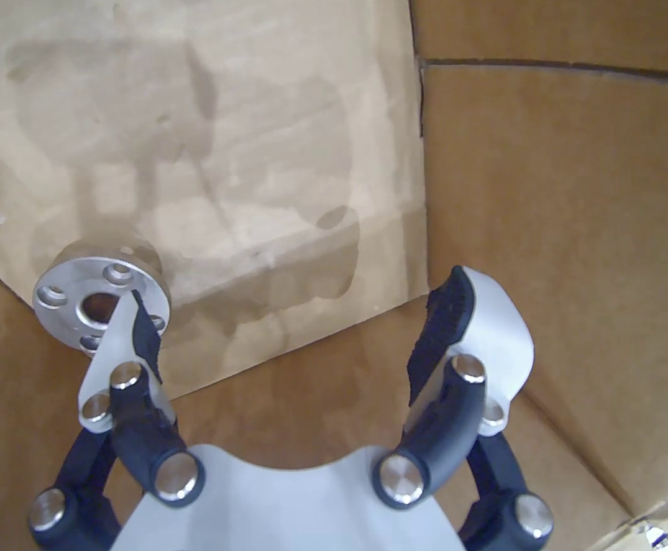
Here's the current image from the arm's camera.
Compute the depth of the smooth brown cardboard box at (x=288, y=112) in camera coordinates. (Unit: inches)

Around 4.9 in.

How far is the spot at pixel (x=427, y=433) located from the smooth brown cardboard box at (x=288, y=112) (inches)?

4.9 in or so.

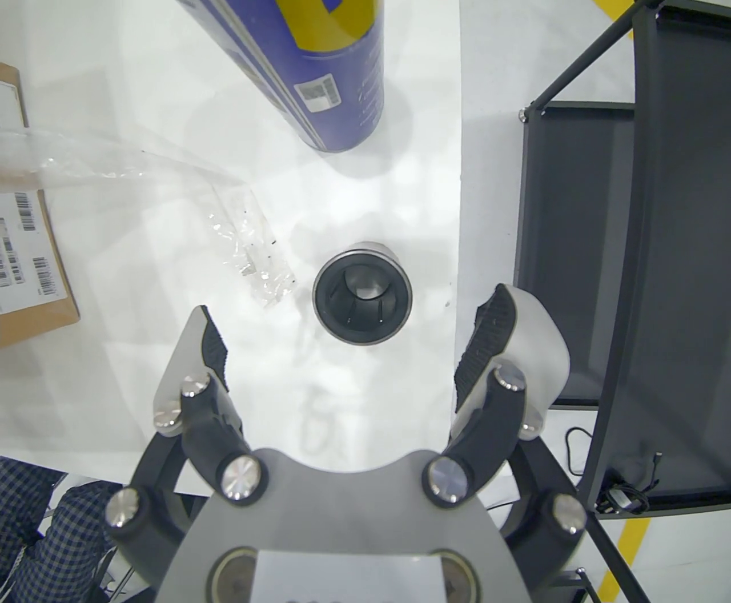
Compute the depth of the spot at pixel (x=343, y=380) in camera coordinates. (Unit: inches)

Around 9.0 in.

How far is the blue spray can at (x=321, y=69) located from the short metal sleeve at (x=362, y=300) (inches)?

4.1 in or so.

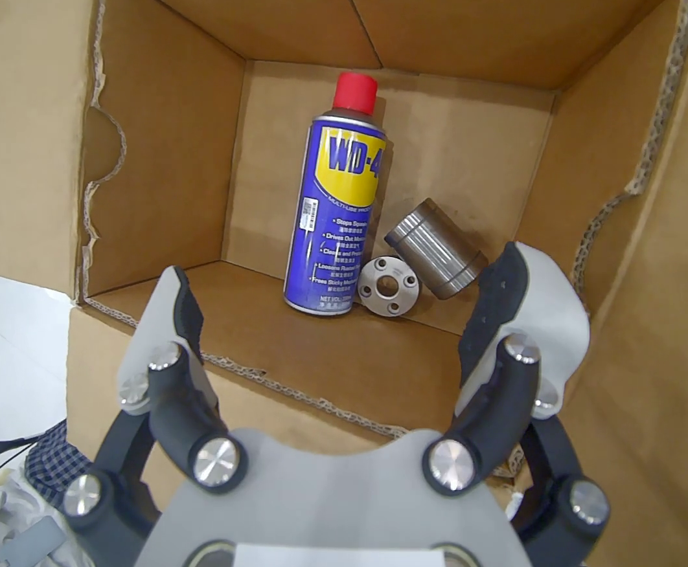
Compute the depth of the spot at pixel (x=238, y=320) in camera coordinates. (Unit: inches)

Around 9.5 in.

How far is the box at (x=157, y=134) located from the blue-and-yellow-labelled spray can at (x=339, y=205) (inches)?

6.0 in or so.

